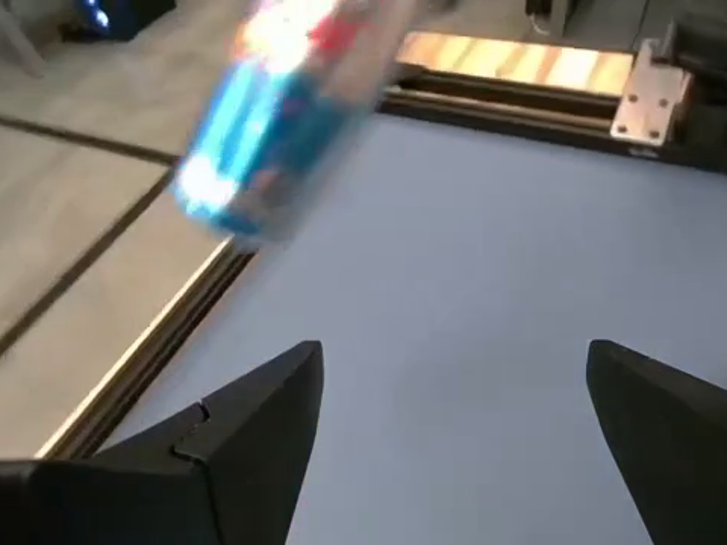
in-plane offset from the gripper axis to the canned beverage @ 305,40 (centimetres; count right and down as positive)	-4.6, -7.5
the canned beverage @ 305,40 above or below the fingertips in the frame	above
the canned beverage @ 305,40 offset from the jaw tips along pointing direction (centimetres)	8.8
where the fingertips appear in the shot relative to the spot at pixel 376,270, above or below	below
